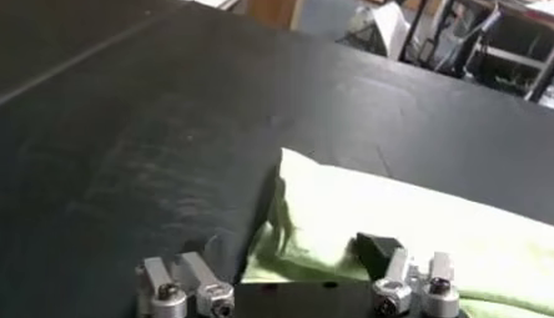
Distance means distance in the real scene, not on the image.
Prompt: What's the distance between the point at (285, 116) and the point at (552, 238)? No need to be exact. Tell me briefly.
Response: approx 229 mm

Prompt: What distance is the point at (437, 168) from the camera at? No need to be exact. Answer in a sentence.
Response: Its depth is about 376 mm.

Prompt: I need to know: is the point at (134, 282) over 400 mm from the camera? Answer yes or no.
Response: No.

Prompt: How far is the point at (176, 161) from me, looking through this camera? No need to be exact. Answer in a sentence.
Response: The point at (176, 161) sits about 283 mm away.

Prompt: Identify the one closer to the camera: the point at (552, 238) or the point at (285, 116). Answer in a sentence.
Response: Pretty sure it's the point at (552, 238).

